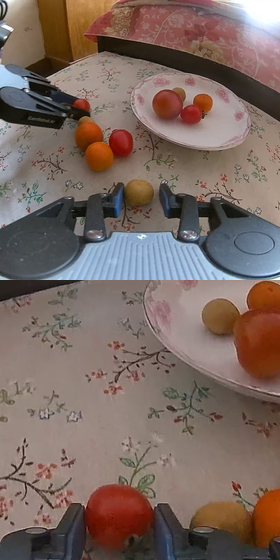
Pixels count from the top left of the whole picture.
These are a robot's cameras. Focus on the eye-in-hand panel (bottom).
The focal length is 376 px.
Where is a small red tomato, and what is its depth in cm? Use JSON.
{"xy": [118, 516], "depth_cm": 14.3}
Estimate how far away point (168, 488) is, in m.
0.184
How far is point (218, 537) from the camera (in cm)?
10.6
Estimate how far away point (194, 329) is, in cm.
25.2
